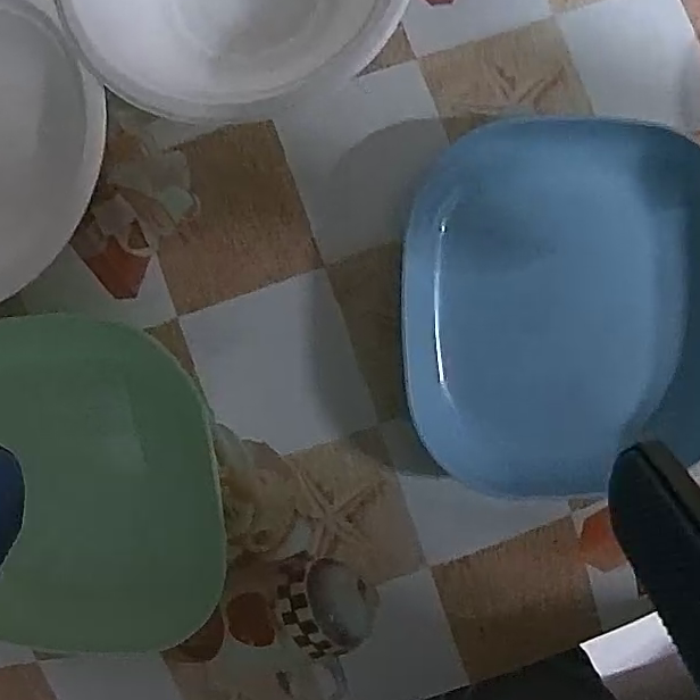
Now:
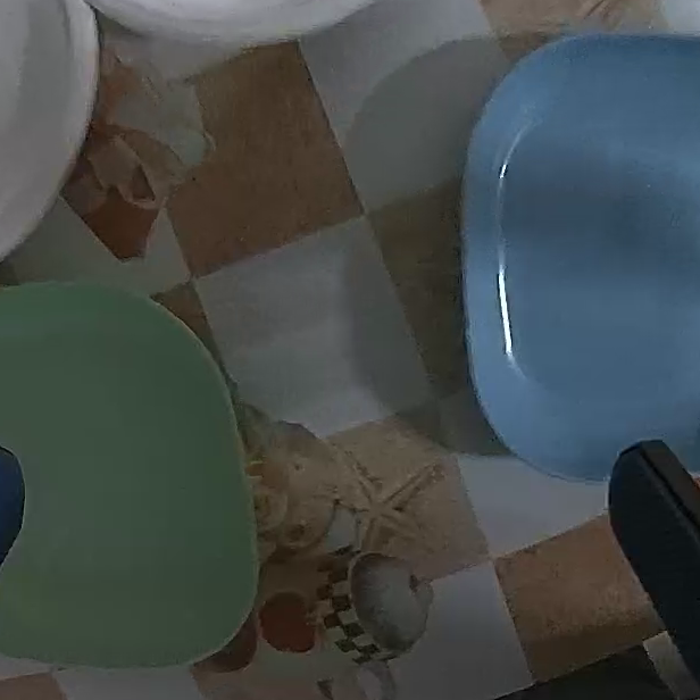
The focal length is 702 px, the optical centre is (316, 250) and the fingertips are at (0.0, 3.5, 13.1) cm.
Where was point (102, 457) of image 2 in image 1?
[94, 467]
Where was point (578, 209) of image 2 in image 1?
[507, 266]
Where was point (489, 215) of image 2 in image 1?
[428, 269]
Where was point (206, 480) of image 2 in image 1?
[183, 488]
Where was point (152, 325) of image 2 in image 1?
[143, 355]
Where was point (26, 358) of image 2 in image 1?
[32, 379]
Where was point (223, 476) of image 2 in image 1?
[198, 489]
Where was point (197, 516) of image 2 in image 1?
[174, 520]
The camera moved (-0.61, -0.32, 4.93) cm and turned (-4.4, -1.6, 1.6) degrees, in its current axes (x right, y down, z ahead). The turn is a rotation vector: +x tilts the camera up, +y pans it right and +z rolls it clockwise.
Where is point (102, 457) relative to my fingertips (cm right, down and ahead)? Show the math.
Same point in image 1: (94, 467)
Lens distortion: too large to triangulate
Depth by eye: about 25.0 cm
Right of the camera: about -8.1 cm
Down from the camera: about 7.9 cm
Offset = (right, down, depth) - fingertips = (-8.1, 7.9, 25.0) - (0.0, 3.5, 13.1) = (-8.1, 4.4, 11.9) cm
Would the fingertips close on that exact spot? no
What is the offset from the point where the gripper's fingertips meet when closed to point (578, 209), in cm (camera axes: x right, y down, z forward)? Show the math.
Same point in image 1: (507, 266)
Lens distortion: too large to triangulate
Depth by eye: about 24.5 cm
Right of the camera: about 9.6 cm
Down from the camera: about -1.5 cm
Offset = (right, down, depth) - fingertips = (9.6, -1.5, 24.5) - (0.0, 3.5, 13.1) = (9.6, -5.0, 11.4) cm
Would the fingertips close on that exact spot? no
